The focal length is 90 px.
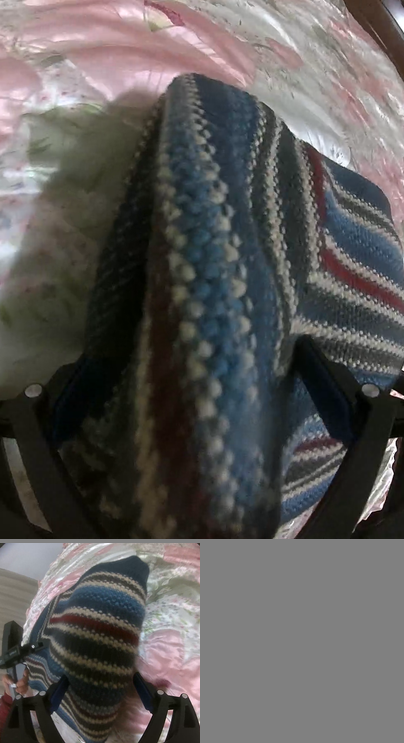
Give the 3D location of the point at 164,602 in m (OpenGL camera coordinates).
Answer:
(0.097, 0.063, -0.111)

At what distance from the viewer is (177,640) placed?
0.316ft

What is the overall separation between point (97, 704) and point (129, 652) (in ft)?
0.21

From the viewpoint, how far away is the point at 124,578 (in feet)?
0.28

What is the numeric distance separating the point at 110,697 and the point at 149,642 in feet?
0.29

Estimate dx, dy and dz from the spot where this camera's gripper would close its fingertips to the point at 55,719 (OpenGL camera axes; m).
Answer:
(-0.132, -0.172, -0.055)

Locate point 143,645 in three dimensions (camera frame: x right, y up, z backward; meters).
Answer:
(0.062, -0.004, -0.125)

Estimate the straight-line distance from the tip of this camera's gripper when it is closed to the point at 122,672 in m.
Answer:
0.05

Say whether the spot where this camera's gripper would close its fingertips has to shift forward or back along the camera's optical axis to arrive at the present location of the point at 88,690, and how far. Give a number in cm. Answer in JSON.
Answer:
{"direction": "back", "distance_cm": 4.4}

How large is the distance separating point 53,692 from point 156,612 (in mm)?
163

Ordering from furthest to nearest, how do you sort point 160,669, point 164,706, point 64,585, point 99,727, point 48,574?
point 48,574
point 64,585
point 160,669
point 99,727
point 164,706

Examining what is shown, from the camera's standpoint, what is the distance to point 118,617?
8.1 centimetres

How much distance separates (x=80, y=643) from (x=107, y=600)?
0.154 feet

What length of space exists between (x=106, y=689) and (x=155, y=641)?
0.300ft

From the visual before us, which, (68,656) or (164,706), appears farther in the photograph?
(68,656)

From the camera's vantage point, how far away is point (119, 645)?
0.272 ft

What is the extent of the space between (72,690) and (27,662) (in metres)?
0.21

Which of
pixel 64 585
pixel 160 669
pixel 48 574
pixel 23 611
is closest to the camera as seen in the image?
pixel 160 669

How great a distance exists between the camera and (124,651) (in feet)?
0.28

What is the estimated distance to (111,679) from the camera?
8.3 centimetres

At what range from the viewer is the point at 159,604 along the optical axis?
115 millimetres

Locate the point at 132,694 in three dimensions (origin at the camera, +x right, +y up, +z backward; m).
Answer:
(0.045, -0.071, -0.112)

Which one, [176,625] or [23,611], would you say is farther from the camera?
[23,611]

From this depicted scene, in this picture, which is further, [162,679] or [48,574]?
[48,574]

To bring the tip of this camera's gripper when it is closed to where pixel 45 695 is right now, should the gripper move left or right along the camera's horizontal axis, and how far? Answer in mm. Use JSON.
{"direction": "left", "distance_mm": 52}

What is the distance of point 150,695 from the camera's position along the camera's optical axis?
66mm

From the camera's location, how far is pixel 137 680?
95 mm
